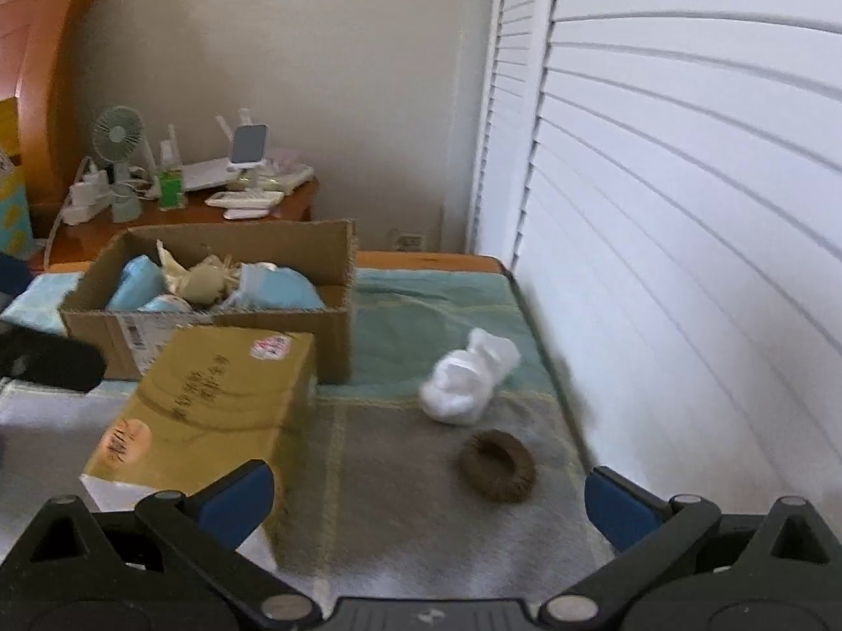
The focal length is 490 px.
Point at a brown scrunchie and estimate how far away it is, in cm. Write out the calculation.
Pixel: (496, 462)
Edges: (466, 444), (532, 488)
Apparent span = √((532 - 466)² + (488 - 444)²) = 79 px
Actual span ≈ 4.5 cm
Depth = focal length · actual span / apparent span = 490 · 4.5 / 79 = 27.9 cm
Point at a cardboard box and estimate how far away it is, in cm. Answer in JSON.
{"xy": [323, 248], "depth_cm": 41.2}
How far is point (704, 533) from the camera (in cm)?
7.3
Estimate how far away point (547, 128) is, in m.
0.401
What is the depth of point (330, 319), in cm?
30.4
